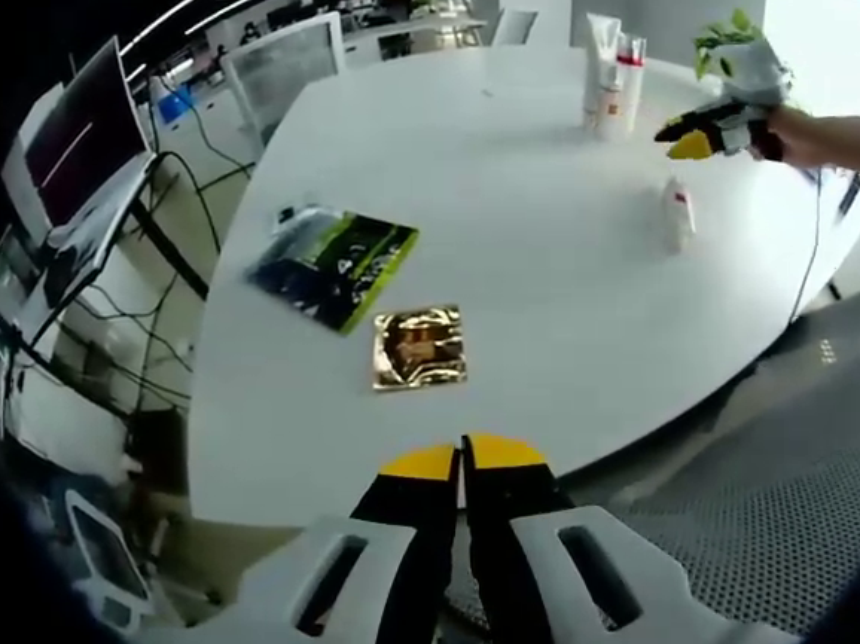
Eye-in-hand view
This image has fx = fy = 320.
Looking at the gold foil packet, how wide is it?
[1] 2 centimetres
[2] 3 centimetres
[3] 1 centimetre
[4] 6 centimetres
4
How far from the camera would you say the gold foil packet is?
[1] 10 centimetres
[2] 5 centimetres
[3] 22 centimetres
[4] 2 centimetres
3
